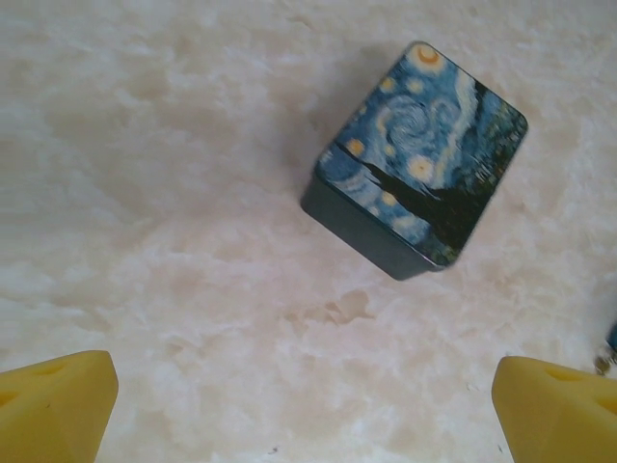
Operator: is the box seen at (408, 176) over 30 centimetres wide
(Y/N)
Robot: N
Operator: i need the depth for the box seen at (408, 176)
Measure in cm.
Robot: 29.3 centimetres
